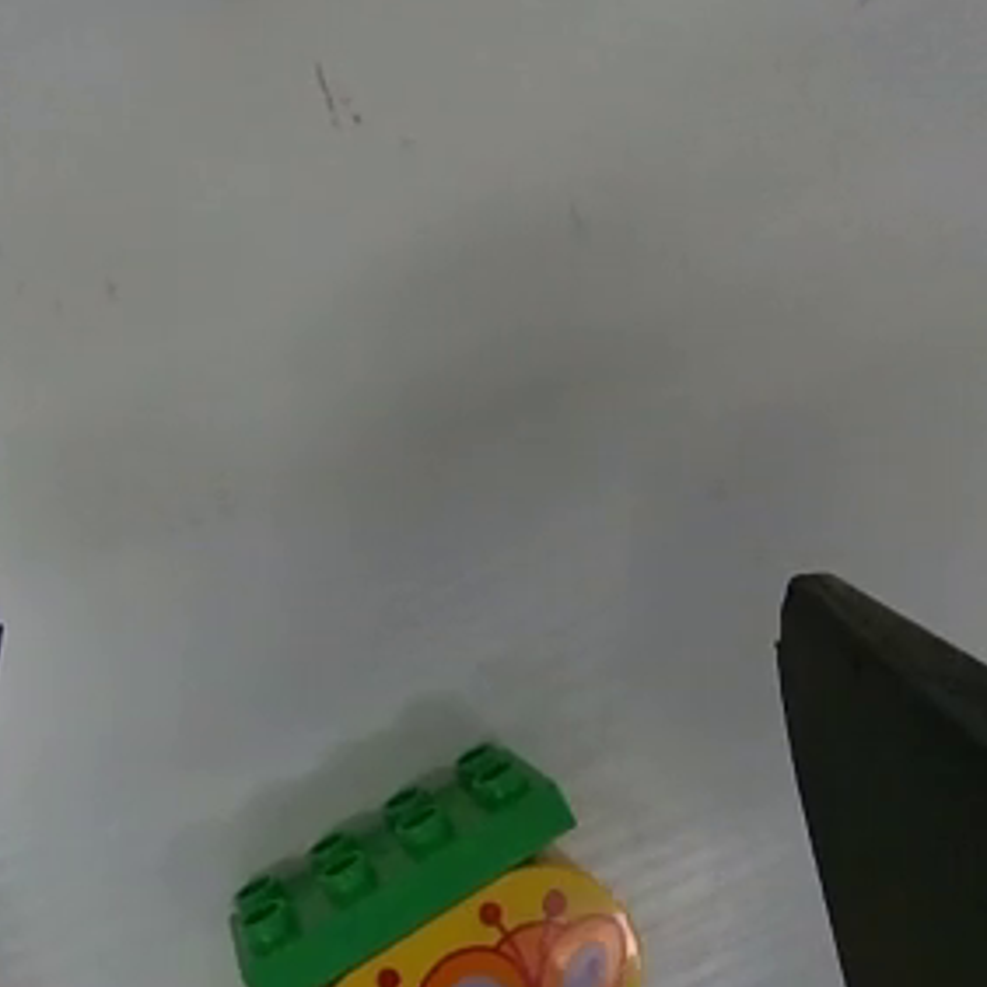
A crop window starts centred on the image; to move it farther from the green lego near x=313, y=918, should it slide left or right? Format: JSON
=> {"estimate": "right"}
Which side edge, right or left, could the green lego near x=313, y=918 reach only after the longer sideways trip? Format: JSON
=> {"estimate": "right"}
